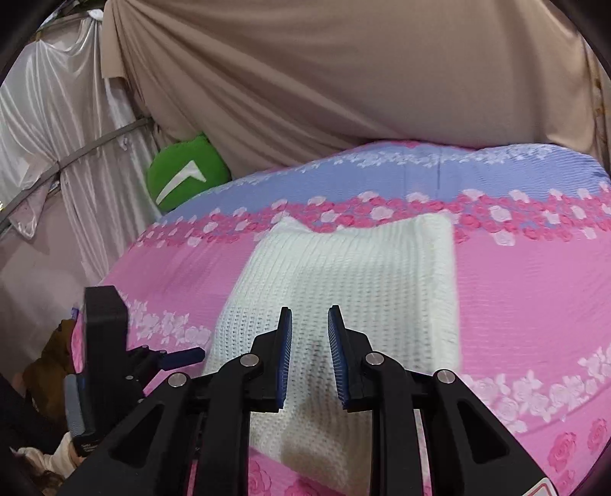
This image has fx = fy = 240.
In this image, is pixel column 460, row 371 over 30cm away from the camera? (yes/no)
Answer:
No
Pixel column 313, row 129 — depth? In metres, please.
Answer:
0.582
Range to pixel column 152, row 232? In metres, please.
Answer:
0.740
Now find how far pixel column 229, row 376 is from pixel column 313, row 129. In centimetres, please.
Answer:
64.4
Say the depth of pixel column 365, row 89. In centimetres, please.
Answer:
41.9
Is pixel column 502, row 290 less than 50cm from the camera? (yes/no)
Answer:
Yes
